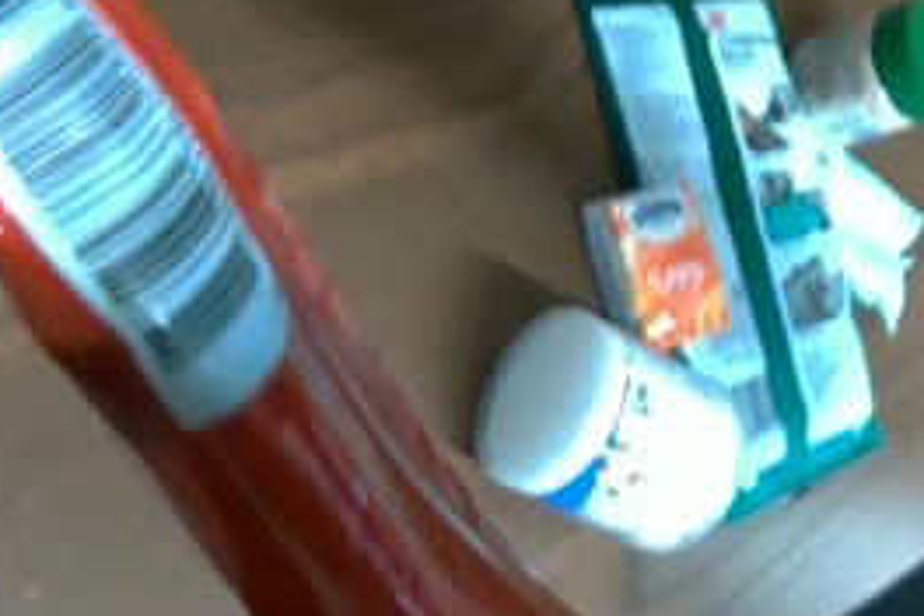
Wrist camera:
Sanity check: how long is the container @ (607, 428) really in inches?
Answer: 4.3
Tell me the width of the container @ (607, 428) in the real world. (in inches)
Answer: 2.7
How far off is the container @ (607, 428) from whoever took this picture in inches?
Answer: 16.8
